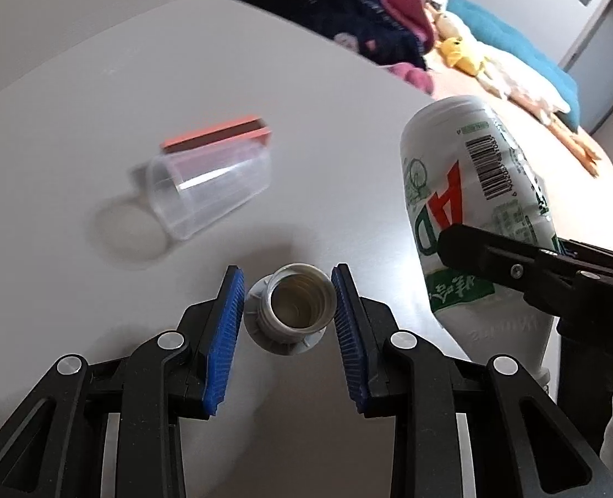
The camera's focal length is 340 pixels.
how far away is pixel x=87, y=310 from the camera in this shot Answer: Around 13.5 centimeters
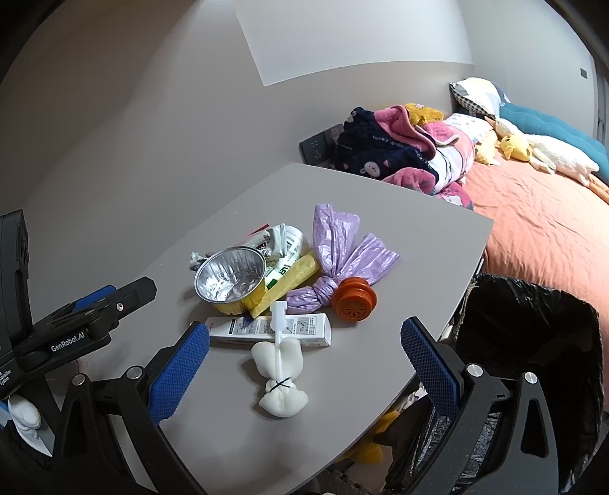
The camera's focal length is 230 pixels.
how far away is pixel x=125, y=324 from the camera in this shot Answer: Around 33.3 centimeters
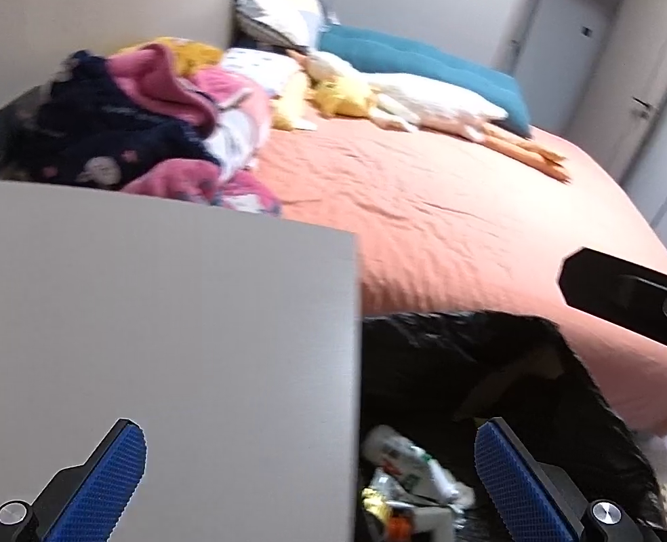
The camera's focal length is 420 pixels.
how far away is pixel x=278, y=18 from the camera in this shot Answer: Around 149.2 centimeters
